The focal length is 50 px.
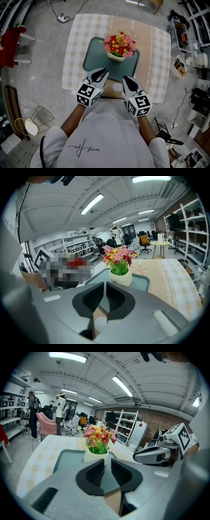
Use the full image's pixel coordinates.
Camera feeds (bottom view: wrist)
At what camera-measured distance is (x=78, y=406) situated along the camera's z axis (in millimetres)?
4897

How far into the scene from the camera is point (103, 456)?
0.696ft

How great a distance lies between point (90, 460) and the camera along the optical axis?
195 millimetres

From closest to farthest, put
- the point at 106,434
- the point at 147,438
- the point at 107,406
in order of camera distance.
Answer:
the point at 106,434, the point at 147,438, the point at 107,406

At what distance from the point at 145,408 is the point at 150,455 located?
3.33 metres

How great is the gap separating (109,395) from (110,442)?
139.54 inches

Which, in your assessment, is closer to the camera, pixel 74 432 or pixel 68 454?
pixel 68 454

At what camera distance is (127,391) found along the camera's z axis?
5.150 feet

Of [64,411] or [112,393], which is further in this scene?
[112,393]

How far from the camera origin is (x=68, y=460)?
0.636 feet

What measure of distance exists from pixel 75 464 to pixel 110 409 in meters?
5.29

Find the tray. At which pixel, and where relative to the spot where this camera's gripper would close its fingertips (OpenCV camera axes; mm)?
[65, 460], offset (-205, 72, 75)

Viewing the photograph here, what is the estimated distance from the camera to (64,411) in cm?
118.7

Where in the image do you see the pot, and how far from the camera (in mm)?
[95, 456], 196 mm

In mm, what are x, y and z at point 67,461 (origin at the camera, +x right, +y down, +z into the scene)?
(-188, 128, 186)

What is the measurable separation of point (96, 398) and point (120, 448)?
5.36 m

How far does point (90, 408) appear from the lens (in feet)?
17.42

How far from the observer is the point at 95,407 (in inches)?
214.06

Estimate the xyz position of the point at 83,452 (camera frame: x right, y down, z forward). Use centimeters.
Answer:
(-14.7, 11.0, 28.4)
